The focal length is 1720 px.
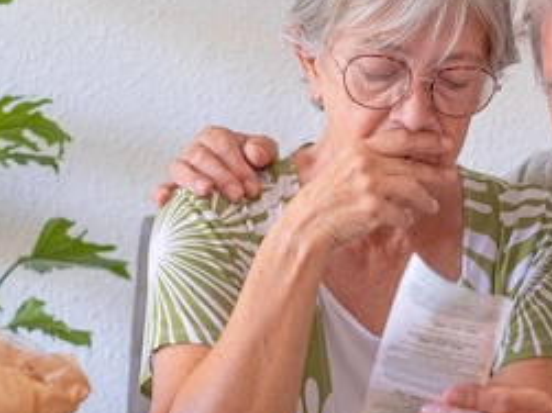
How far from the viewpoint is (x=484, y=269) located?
190 centimetres

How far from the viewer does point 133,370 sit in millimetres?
2384

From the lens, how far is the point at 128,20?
2627mm

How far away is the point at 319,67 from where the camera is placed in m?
1.87

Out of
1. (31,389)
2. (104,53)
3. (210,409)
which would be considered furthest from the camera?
(104,53)

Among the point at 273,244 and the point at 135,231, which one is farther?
the point at 135,231

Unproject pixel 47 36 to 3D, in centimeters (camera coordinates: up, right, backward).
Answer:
(26, -34, -265)

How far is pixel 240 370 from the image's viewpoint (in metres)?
1.73

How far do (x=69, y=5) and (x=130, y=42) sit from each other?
0.36 ft

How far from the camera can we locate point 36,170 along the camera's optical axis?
105 inches

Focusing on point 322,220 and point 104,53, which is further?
point 104,53

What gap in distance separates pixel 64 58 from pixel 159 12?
6.4 inches

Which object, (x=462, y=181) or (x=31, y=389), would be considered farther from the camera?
(x=462, y=181)

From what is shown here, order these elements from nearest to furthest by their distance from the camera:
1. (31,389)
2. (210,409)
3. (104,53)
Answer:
(31,389) → (210,409) → (104,53)

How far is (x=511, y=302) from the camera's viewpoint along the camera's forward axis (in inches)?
69.6

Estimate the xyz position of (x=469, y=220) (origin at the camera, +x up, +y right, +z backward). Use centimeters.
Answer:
(-2, 22, -193)

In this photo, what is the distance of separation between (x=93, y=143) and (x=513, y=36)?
3.17 ft

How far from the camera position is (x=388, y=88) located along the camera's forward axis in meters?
1.80

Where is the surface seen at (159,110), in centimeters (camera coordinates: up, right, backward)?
(14, -18, -264)

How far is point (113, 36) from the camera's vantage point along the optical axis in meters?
2.63

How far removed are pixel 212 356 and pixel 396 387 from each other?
0.64 feet

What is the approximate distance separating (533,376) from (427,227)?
0.22 metres

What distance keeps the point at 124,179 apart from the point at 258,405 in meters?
0.96
